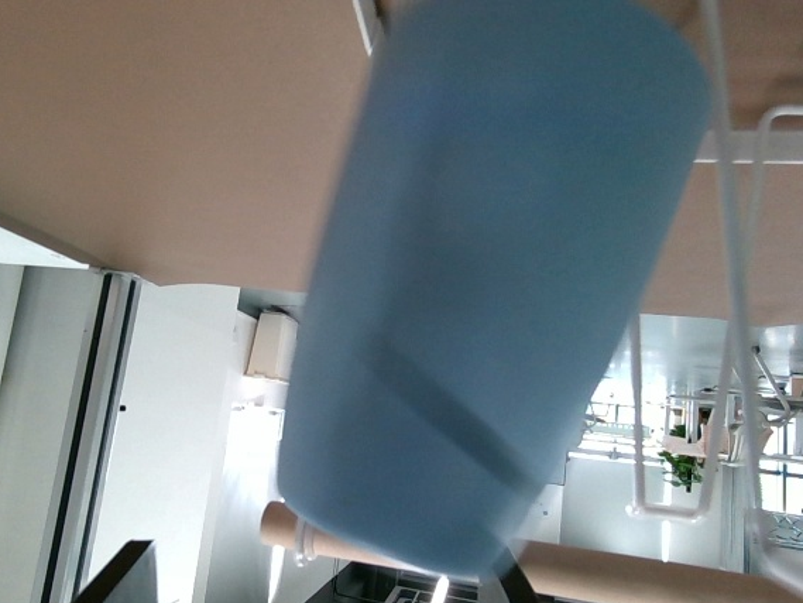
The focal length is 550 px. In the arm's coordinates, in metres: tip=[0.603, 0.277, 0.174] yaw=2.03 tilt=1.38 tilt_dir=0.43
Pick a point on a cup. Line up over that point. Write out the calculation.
Cup: at (493, 281)
Where the gripper would land: (387, 35)
Gap right in the picture ≈ 0.026 m
Gap up in the picture ≈ 0.077 m (measured parallel to the ground, though from here the point appears below the landing spot)
Picture right, in the arm's axes = (cos(yaw), sin(yaw)) = (cos(2.03), sin(2.03)) = (-0.443, 0.896)
Picture up, in the arm's axes = (-sin(yaw), cos(yaw)) = (-0.896, -0.443)
Move = gap right × picture right + gap up × picture up = 0.026 × (-0.443, 0.896) + 0.077 × (-0.896, -0.443) = (-0.081, -0.011) m
Goal = tip + move = (0.603, 0.277) + (-0.081, -0.011) = (0.522, 0.266) m
Distance to move = √((-0.081)² + (-0.011)²) = 0.082 m
Lined up before moving (within 0.02 m)? 0.082 ≥ 0.02, so no
